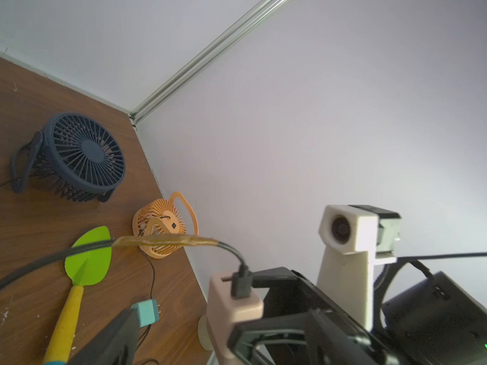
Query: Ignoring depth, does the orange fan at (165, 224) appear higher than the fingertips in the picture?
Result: Yes.
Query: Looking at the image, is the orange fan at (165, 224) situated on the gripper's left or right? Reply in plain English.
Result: From the hand's current position, the orange fan at (165, 224) is to the left.
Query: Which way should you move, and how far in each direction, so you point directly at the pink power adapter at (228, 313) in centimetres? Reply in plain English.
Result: Getting the TCP in line with the pink power adapter at (228, 313) takes 0.6 cm right and 3.8 cm down.
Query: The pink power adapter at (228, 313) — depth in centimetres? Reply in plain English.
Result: The photo places the pink power adapter at (228, 313) at a depth of 13.6 cm.
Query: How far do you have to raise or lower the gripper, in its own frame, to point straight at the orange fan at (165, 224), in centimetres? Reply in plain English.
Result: The TCP, moving up or down in the gripper's own frame to center on the orange fan at (165, 224), needs to go 16.2 cm down.
